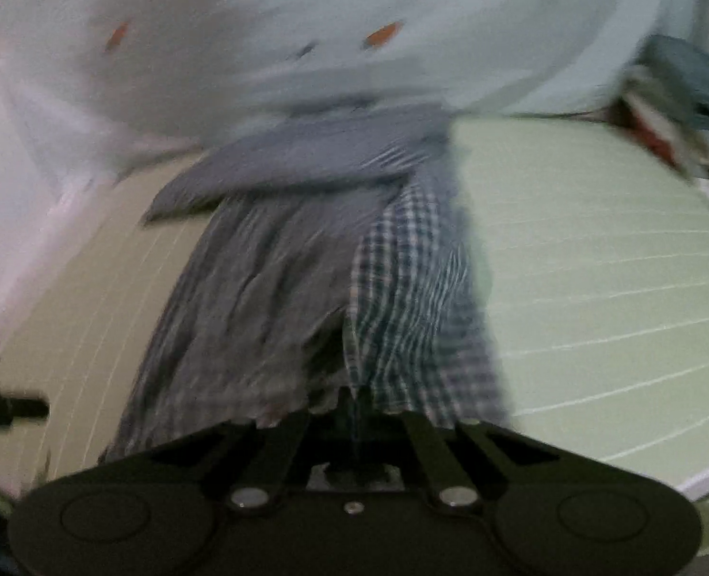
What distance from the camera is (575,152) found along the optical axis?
0.440 m

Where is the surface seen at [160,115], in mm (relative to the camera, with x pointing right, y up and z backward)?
(-355, 321, -533)

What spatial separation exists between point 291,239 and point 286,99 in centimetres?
33.6

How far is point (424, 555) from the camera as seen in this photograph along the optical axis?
0.038 m

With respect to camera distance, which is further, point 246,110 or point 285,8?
point 246,110

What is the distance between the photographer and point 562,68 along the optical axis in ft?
1.495

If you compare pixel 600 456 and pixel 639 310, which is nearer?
pixel 600 456

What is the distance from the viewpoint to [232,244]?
13.08 inches

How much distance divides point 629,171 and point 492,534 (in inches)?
22.47

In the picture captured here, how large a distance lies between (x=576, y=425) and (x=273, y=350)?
0.696 feet

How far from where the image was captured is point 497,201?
35.6 cm

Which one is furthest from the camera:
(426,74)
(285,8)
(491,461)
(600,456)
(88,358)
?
(426,74)

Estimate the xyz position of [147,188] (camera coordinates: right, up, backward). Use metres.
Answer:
(-0.365, 0.180, -0.539)

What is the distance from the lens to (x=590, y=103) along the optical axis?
504mm

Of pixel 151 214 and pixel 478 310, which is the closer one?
pixel 478 310

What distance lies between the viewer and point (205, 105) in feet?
1.716

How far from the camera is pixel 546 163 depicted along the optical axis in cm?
41.5

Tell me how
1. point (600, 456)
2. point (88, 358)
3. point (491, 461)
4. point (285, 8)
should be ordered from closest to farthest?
point (491, 461) < point (600, 456) < point (88, 358) < point (285, 8)

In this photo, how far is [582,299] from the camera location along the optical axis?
0.250m

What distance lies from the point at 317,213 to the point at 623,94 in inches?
25.87

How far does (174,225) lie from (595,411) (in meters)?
0.485

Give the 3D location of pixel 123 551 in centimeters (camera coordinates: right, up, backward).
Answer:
(-3.3, -3.6, -3.2)

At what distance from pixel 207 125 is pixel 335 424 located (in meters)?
0.628
